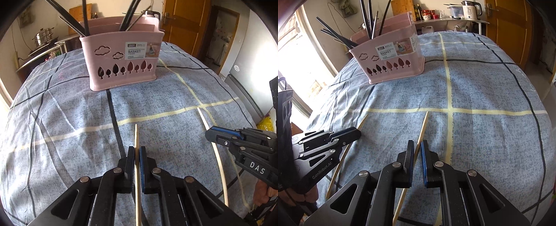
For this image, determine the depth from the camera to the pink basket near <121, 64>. ~6.8 inches
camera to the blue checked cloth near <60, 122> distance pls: ~5.7 inches
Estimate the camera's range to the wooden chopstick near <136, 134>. ~5.5 inches
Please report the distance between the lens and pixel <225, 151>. ~5.2 inches
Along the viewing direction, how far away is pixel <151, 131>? ~5.9 inches
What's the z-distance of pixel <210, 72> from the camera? ~11.3 inches
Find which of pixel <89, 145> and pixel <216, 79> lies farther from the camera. pixel <216, 79>
